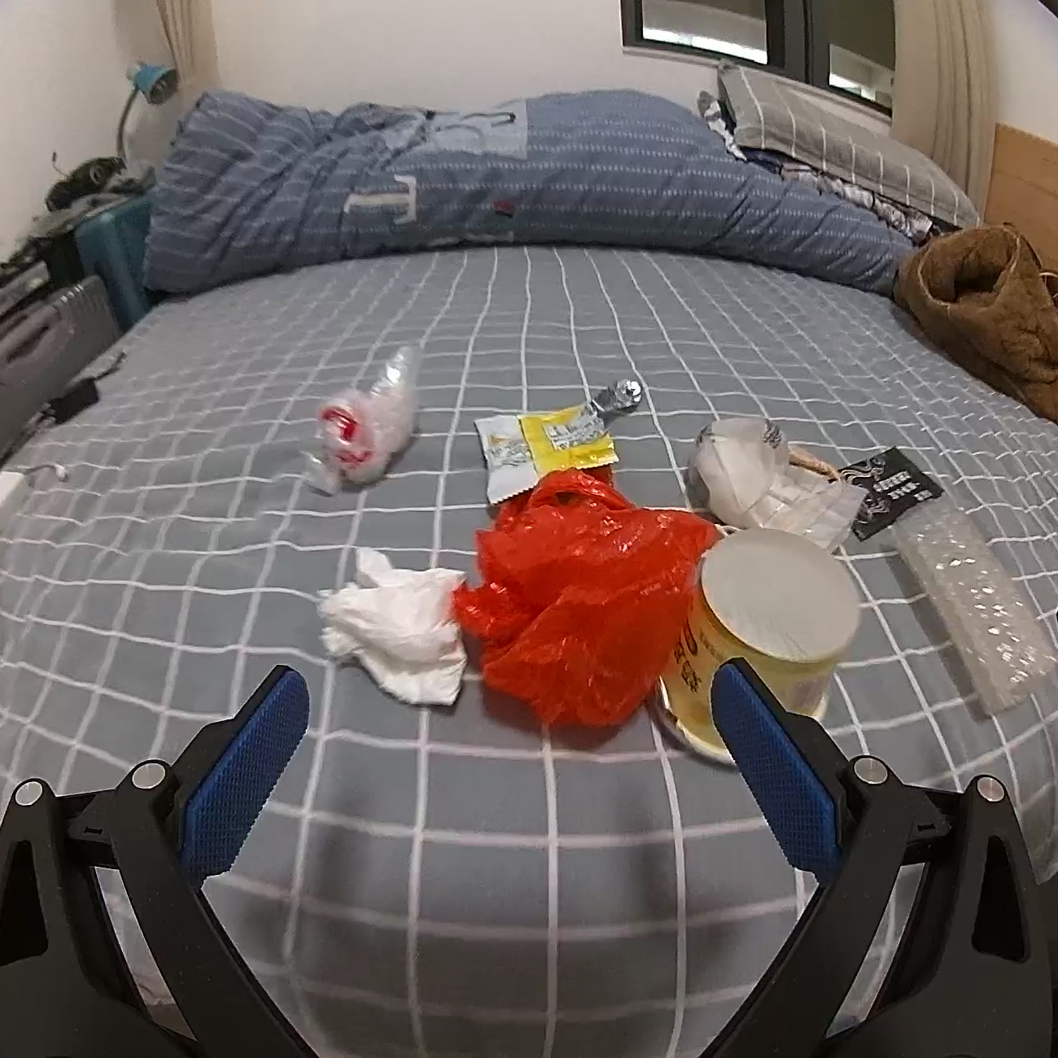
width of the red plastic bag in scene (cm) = 8.3
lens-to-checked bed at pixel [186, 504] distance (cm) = 30.6
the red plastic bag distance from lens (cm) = 16.7
